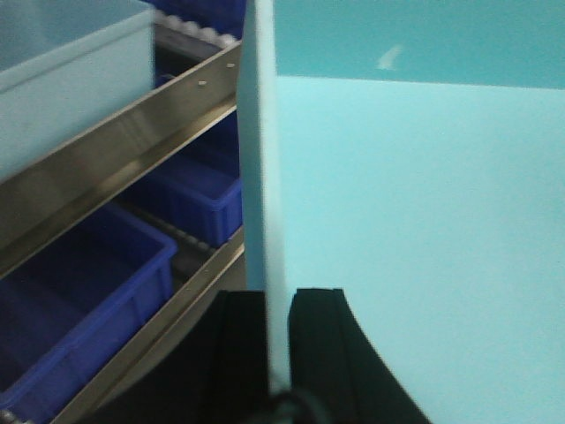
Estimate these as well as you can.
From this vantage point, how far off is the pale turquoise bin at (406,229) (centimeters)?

approx. 21.5 cm

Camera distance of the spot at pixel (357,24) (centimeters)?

approx. 23.0 cm

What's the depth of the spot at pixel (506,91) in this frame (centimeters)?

approx. 25.5 cm

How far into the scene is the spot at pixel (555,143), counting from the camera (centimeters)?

approx. 24.0 cm

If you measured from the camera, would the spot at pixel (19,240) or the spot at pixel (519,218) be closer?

the spot at pixel (519,218)

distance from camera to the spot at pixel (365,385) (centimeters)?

approx. 7.4 cm

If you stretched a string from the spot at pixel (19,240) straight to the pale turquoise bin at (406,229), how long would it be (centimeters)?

approx. 41.3 cm

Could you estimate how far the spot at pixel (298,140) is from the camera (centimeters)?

approx. 23.3 cm

